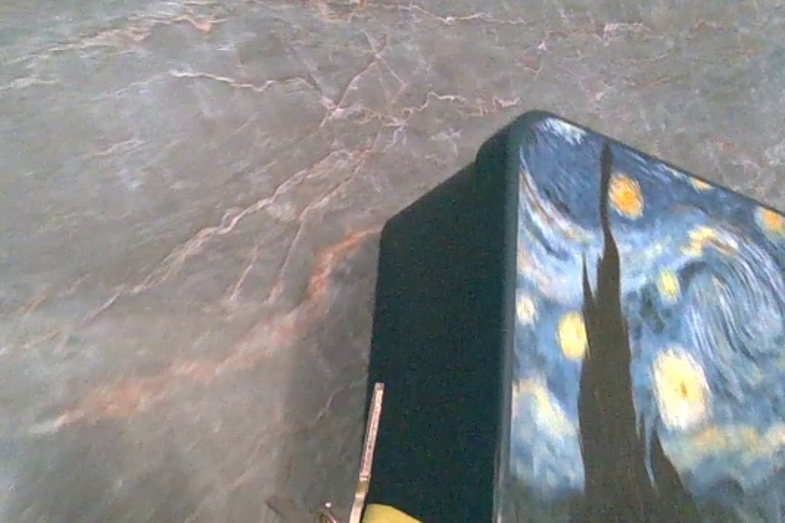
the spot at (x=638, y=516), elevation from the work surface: 75mm.
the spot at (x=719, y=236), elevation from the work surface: 76mm.
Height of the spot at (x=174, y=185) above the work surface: 0mm.
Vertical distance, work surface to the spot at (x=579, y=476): 75mm.
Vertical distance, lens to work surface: 178mm.
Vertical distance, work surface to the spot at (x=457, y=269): 54mm.
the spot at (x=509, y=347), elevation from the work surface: 74mm.
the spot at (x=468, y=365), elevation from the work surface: 61mm.
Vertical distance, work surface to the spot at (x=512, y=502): 75mm.
